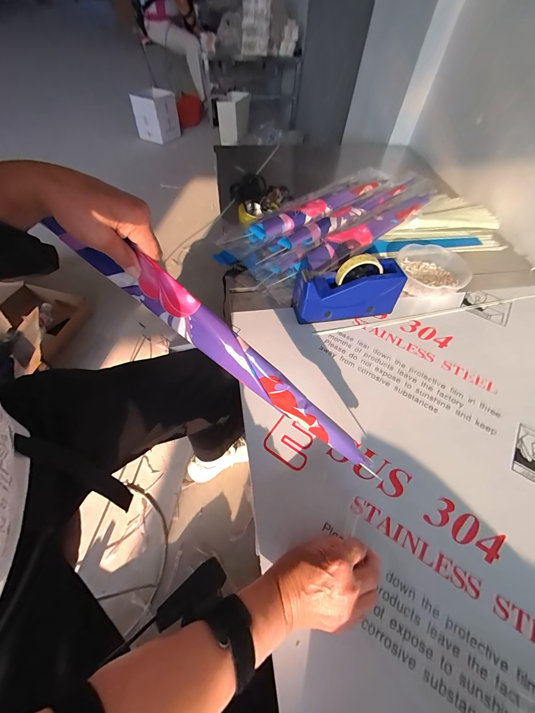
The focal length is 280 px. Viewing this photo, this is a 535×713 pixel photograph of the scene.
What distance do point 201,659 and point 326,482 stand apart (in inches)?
9.24

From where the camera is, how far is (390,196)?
0.780 meters

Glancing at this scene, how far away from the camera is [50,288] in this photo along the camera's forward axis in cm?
107.3

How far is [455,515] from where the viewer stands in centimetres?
38.3

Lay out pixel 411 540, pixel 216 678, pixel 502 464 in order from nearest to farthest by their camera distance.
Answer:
1. pixel 216 678
2. pixel 411 540
3. pixel 502 464

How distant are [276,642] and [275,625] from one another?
1.7 centimetres

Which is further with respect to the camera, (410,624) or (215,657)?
(410,624)

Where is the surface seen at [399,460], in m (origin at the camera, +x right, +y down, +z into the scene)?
(0.199, 0.156, 0.419)

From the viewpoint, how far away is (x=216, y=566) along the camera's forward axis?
307mm

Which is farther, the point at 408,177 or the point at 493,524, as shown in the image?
the point at 408,177

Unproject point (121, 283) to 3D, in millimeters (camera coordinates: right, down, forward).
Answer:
(-169, -85, 324)

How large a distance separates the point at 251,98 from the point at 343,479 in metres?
2.755

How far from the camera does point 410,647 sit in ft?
1.008

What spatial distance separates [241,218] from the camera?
29.71 inches

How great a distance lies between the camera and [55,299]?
109.5cm

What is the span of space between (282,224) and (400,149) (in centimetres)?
82.9

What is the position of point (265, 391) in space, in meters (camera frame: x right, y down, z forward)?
(-0.002, 0.044, 0.347)

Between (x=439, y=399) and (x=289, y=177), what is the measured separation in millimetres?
1076

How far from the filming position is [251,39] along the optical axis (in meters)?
1.964

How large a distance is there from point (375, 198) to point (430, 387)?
556 mm

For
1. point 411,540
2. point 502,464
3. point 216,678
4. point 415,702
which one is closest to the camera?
point 216,678

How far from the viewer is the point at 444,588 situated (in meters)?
0.337
